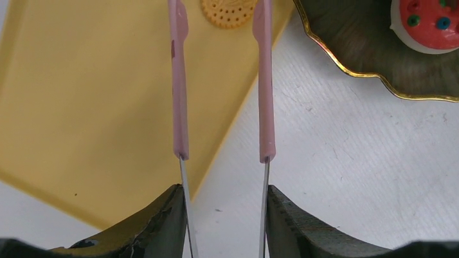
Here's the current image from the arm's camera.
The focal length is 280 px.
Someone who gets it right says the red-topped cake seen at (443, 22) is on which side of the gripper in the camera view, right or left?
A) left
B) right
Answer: B
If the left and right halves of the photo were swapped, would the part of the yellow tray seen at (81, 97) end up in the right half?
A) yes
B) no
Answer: A
